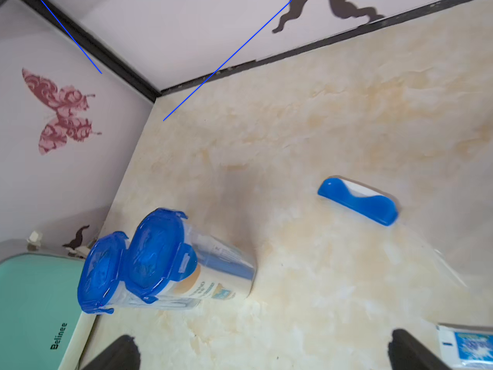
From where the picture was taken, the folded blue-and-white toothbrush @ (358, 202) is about 0.313 m away.
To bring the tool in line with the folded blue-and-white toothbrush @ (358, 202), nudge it right.
